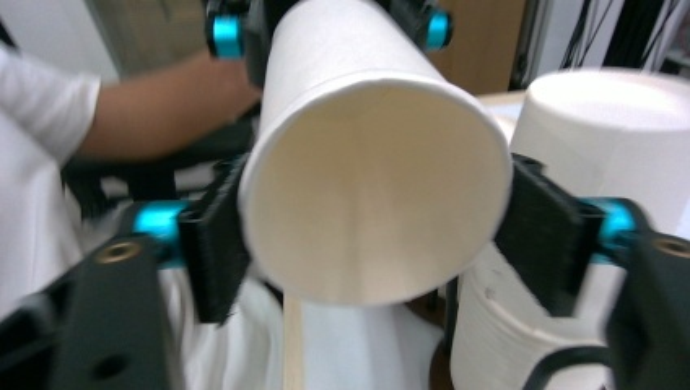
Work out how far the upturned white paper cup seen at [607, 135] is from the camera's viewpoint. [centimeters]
10.2
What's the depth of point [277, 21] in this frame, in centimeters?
17.3
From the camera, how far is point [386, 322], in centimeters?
28.2
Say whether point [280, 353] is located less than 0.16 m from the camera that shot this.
Nope.
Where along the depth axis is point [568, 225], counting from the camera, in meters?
0.076
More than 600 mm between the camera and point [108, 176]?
Nope.
